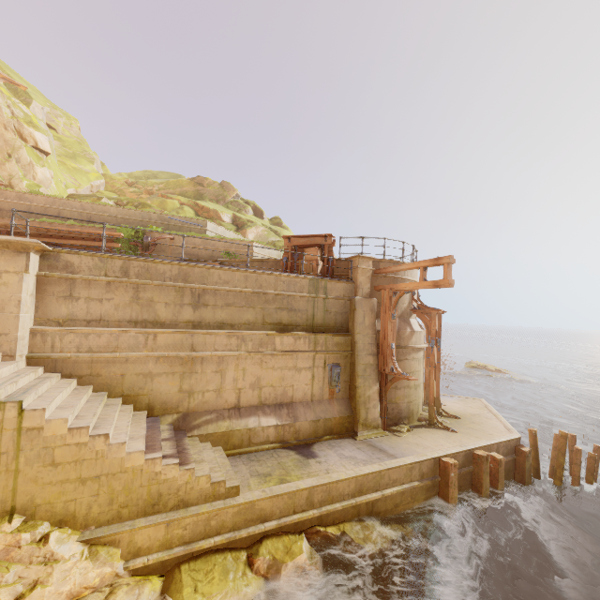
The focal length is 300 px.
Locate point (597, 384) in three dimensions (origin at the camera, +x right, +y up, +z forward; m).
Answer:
(36.87, -10.51, 37.16)

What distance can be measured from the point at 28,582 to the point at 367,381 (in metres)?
9.95

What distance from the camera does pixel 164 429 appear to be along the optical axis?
27.6 ft

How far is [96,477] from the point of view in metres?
6.00

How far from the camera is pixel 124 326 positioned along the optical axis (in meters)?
8.71

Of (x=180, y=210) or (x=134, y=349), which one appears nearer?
(x=134, y=349)

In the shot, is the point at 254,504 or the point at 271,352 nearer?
the point at 254,504

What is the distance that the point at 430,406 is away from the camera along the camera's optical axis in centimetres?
1293

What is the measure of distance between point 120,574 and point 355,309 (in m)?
9.69

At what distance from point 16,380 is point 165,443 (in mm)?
3430

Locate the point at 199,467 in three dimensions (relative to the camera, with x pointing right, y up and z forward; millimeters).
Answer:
(-2428, -4031, 7227)

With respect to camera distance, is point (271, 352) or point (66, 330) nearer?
point (66, 330)

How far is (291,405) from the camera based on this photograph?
1072 cm

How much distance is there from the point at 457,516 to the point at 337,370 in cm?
633

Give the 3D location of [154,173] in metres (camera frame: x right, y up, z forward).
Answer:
(-16.10, 13.92, 33.12)

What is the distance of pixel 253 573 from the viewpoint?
6711 mm

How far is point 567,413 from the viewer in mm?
24047

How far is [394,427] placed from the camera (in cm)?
1211

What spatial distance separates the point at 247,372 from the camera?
10102mm

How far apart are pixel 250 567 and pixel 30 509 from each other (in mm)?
4611

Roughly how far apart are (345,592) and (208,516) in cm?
401

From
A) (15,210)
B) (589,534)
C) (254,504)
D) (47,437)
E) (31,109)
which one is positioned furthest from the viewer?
(31,109)

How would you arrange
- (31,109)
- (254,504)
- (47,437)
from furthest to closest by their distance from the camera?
(31,109) → (254,504) → (47,437)
